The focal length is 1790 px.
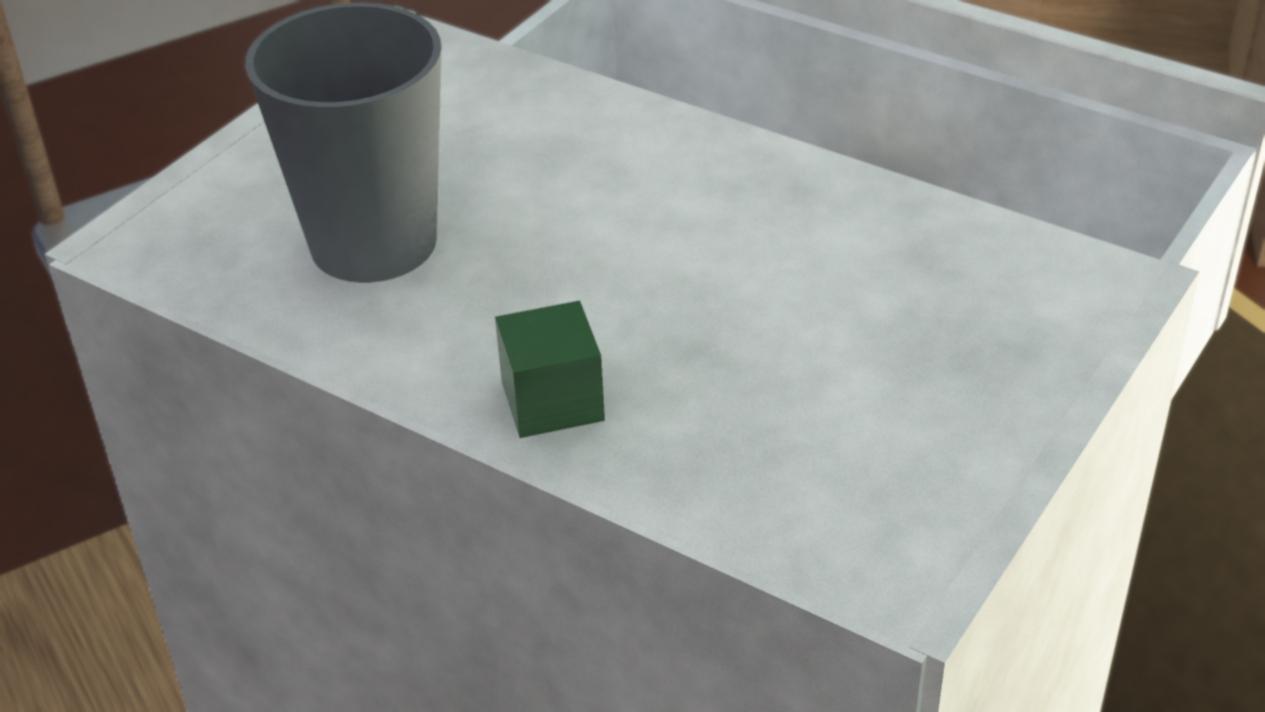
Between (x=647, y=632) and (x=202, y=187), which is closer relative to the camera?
(x=647, y=632)

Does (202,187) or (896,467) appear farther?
(202,187)

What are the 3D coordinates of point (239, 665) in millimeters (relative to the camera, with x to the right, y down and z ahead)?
(-185, 146, 846)

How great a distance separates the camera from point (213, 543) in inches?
30.97

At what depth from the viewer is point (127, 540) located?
4.781ft

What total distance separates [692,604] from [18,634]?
0.930 m

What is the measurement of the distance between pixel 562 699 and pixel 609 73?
430 mm

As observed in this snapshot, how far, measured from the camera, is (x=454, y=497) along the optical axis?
65.5 cm

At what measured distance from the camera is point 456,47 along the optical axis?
2.752ft

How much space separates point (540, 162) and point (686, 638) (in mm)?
238

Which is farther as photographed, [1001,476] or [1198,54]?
[1198,54]

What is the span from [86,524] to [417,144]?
1.791 m

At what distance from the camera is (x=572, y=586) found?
645 mm

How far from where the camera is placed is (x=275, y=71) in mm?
687

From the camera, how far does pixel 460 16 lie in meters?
3.257

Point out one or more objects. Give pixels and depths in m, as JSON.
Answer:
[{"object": "cube", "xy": [550, 369], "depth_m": 0.622}]

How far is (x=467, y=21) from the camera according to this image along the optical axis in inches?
127.70

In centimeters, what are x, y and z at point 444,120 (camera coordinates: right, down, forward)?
(-8.3, -10.4, 79.4)
